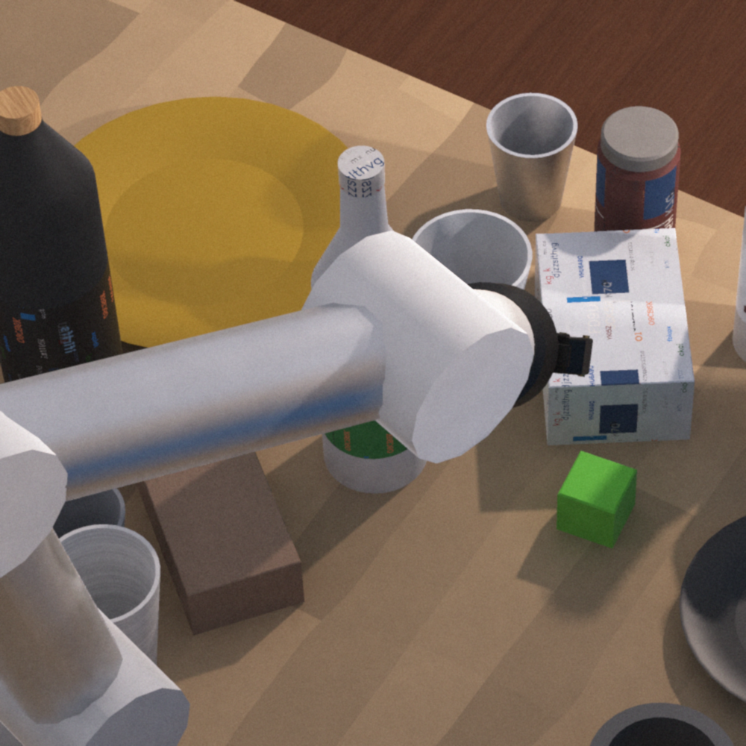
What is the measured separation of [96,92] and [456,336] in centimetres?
85.8

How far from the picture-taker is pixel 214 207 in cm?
223.9

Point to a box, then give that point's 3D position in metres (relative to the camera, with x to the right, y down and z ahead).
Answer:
(627,333), at (0.182, -0.028, 2.060)

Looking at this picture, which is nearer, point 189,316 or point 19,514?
point 19,514

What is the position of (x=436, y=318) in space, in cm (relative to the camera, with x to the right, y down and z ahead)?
(3.4, -3.0, 155.1)

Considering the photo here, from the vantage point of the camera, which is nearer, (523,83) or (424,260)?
(424,260)

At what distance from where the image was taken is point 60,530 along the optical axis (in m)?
2.006

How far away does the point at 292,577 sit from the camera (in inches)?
77.74

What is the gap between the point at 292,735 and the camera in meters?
1.932

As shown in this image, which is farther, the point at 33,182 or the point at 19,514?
the point at 33,182

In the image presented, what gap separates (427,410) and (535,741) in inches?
17.53

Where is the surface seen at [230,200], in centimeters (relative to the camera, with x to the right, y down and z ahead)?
(-11.1, -13.5, 224.4)

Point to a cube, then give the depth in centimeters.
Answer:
(596, 499), 199.7 centimeters

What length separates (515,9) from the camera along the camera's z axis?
3.732 m

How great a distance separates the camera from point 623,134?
2106mm

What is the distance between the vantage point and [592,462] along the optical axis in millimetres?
2018

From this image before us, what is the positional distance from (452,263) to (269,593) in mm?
316

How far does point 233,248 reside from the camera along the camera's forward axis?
221.1 centimetres

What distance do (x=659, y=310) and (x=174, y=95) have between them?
0.480 meters
